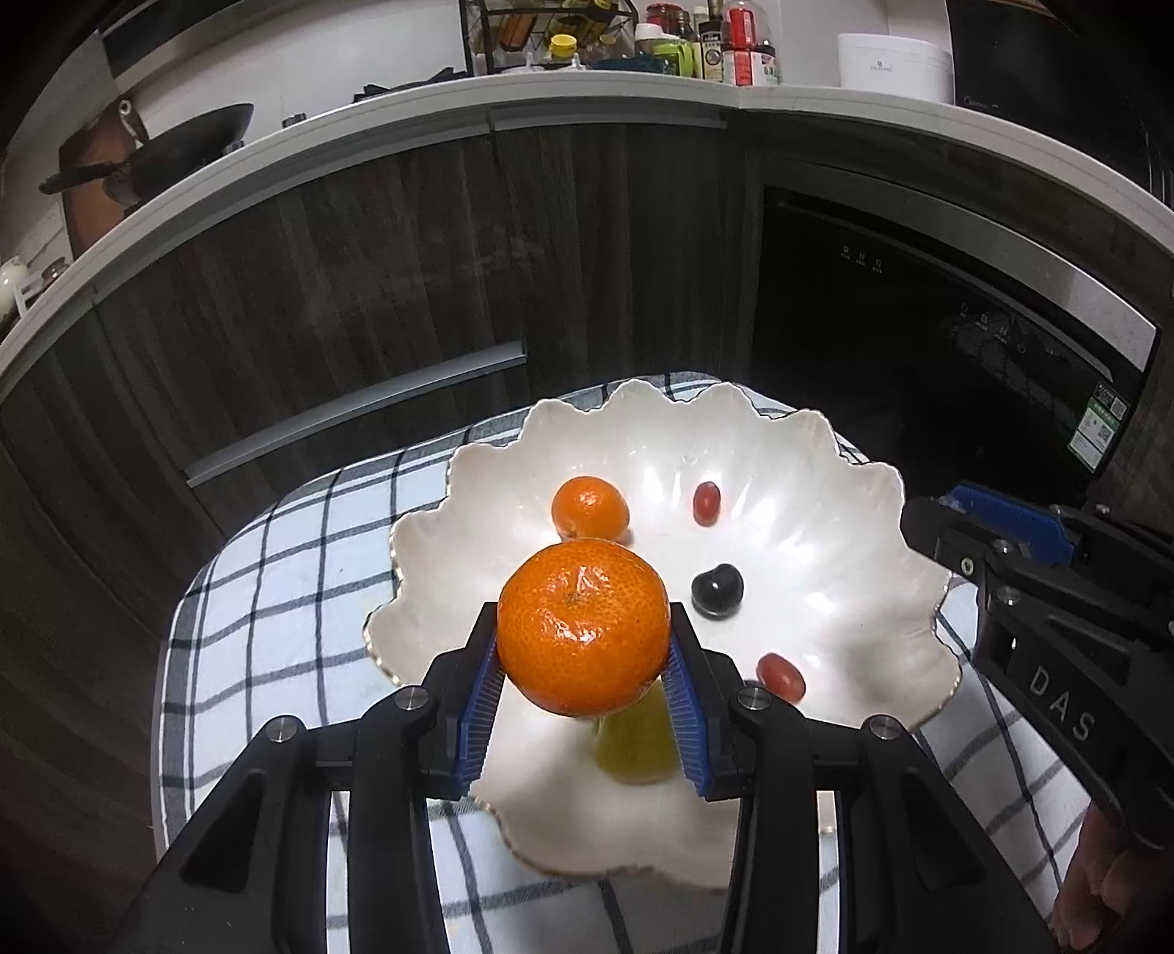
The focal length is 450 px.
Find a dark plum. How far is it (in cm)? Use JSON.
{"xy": [717, 591], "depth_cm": 22.8}
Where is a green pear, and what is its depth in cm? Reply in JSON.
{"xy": [636, 742], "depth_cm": 15.7}
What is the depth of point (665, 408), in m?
0.30
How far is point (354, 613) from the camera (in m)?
0.26
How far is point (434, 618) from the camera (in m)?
0.22
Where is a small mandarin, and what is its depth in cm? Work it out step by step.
Position in the image: (588, 505)
Opposite edges: (550, 508), (628, 509)
Size in the image = √((628 − 550)² + (509 − 508)²) = 78 px
True size ≈ 4.5 cm
Depth = focal length × true size / size in the image = 450 × 4.5 / 78 = 26.0 cm
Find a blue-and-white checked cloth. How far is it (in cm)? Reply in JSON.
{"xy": [279, 587], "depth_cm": 27.7}
